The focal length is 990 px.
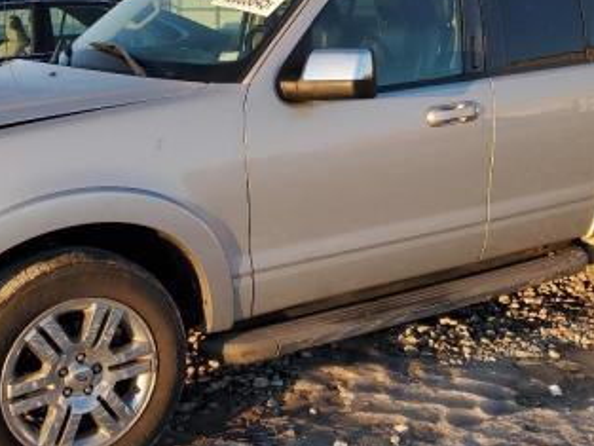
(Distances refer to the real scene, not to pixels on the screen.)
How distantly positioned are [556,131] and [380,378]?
1.38 metres

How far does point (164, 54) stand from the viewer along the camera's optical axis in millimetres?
4014

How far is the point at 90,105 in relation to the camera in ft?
11.3

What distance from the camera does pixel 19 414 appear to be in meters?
3.32

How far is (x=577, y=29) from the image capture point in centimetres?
474

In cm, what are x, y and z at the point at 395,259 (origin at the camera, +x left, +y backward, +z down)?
(-41, -418, 15)

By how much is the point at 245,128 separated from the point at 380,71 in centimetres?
73

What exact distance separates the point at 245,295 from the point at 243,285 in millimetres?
43

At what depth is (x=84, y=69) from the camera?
4.04m

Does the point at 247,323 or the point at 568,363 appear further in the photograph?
the point at 568,363

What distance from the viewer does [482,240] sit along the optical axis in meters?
4.48

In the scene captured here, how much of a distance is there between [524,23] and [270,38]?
1360 millimetres

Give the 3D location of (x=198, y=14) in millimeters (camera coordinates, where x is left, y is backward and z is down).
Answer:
(424, -4236, -897)

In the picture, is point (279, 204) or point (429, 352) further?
point (429, 352)

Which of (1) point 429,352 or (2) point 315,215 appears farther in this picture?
(1) point 429,352

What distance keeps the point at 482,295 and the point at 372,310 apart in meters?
0.62

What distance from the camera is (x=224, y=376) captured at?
14.7ft

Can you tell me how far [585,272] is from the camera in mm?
5314

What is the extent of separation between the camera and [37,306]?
127 inches

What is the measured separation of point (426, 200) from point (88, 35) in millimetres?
1715

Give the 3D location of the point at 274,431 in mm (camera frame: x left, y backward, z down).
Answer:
(92, -3941, 829)
